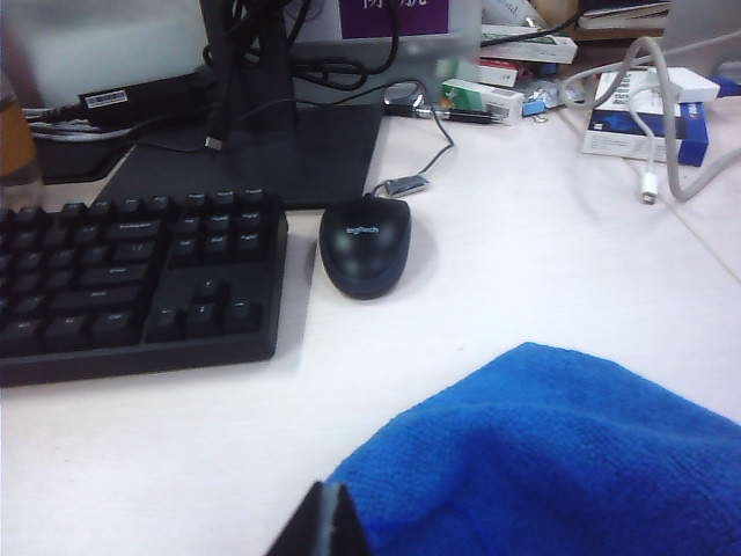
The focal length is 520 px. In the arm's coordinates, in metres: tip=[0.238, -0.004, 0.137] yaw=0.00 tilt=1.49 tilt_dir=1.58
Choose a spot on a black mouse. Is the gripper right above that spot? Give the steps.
Black mouse: pixel (364, 232)
Spot straight below the gripper: below the picture
Offset right in the picture ≈ -0.011 m
Offset up in the picture ≈ 0.233 m
Picture right, in the arm's axes = (cos(yaw), sin(yaw)) = (cos(0.00), sin(0.00)) = (1.000, 0.000)
Picture up, in the arm's axes = (-sin(yaw), cos(yaw)) = (0.000, 1.000)
Move = offset right × picture right + offset up × picture up = -0.011 × (1.000, 0.000) + 0.233 × (0.000, 1.000) = (-0.011, 0.233) m
New position = tip + move = (0.238, -0.004) + (-0.011, 0.233) = (0.227, 0.229) m
Distance to move = √((-0.011)² + 0.233²) = 0.233 m
Lined up (within 0.02 m)? 0.233 ≥ 0.02, so no
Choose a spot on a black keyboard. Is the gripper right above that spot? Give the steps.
Black keyboard: pixel (127, 286)
Spot straight below the gripper: below the picture
Offset right in the picture ≈ -0.143 m
Offset up in the picture ≈ 0.186 m
Picture right, in the arm's axes = (cos(yaw), sin(yaw)) = (cos(0.00), sin(0.00)) = (1.000, 0.000)
Picture up, in the arm's axes = (-sin(yaw), cos(yaw)) = (0.000, 1.000)
Move = offset right × picture right + offset up × picture up = -0.143 × (1.000, 0.000) + 0.186 × (0.000, 1.000) = (-0.143, 0.186) m
New position = tip + move = (0.238, -0.004) + (-0.143, 0.186) = (0.095, 0.182) m
Distance to move = √((-0.143)² + 0.186²) = 0.235 m
Lined up (within 0.02 m)? 0.235 ≥ 0.02, so no
